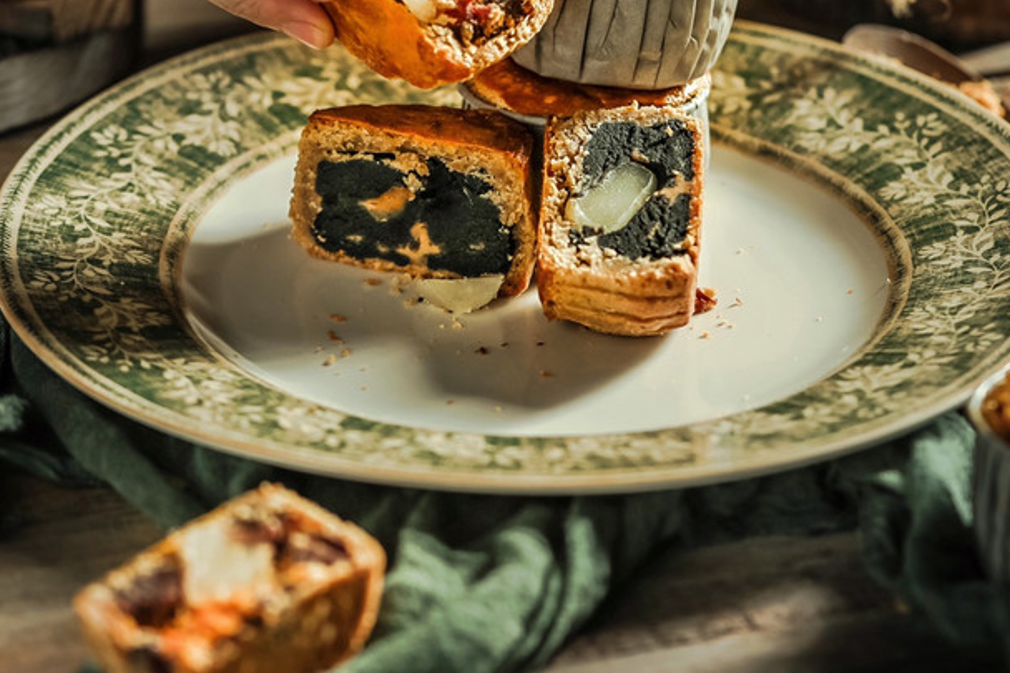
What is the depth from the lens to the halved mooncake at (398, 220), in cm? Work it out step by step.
Edge pixels: (290, 212), (536, 212)
Physical size across the view ≈ 5.8 cm
Apparent size = 536 − 290 = 246 px
Focal length ≈ 2970 px
Distance = focal length × physical size / apparent size = 2970 × 5.8 / 246 = 70.0 cm
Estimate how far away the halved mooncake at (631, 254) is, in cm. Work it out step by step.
Edge pixels: (627, 106), (625, 336)
Physical size across the view ≈ 5.3 cm
Apparent size = √((627 − 625)² + (336 − 106)²) = 230 px
Distance = focal length × physical size / apparent size = 2970 × 5.3 / 230 = 68.4 cm
